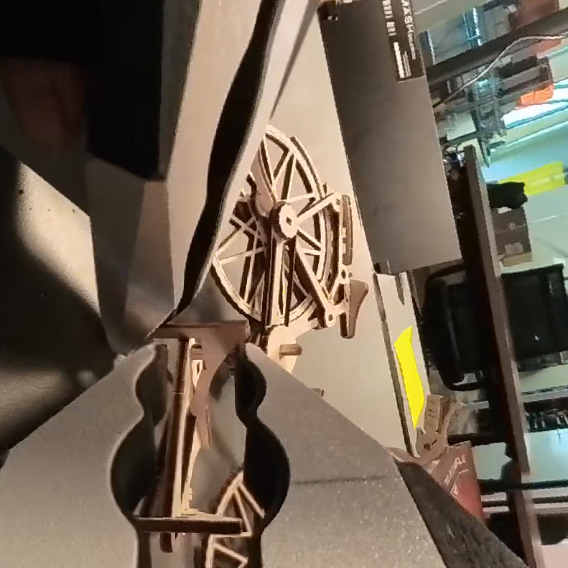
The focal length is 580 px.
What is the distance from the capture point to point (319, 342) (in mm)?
324

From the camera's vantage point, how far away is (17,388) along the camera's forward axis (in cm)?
11.8

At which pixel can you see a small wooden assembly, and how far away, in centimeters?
(182, 429), 13.1 centimeters

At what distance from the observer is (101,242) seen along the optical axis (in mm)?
118

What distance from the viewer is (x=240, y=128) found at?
0.443ft

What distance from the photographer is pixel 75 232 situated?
0.153 m

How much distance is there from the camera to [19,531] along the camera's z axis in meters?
0.072

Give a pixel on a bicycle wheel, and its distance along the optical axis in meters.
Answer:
(282,227), 0.198 meters
